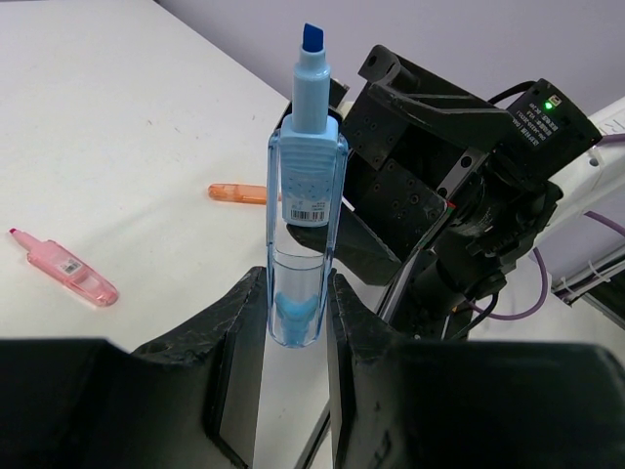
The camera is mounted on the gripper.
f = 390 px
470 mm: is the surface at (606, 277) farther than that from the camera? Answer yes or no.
yes
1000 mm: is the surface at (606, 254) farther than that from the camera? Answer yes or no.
no
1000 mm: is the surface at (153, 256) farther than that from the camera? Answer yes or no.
no
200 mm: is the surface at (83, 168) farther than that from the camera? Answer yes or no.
yes
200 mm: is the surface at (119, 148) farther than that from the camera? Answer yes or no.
yes
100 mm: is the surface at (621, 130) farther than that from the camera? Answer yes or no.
yes
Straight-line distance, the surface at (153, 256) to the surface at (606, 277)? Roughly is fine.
727 mm
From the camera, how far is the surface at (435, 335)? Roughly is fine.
491 mm
